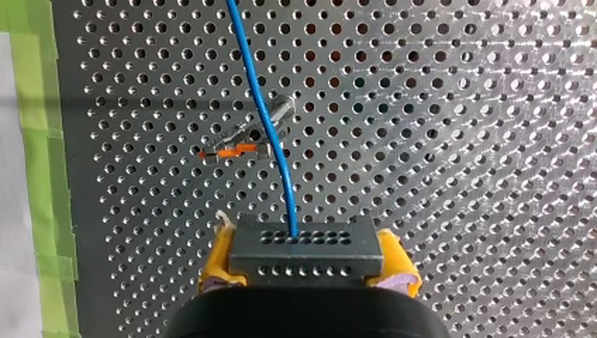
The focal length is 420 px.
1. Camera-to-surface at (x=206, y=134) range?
approximately 364 mm
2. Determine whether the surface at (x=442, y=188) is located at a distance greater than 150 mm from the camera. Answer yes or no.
yes
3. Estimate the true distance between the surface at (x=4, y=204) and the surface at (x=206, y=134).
approximately 219 mm
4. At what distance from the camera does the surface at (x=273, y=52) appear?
approximately 338 mm
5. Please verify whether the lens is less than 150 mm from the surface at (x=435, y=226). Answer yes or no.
no
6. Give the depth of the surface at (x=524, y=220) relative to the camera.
approximately 358 mm
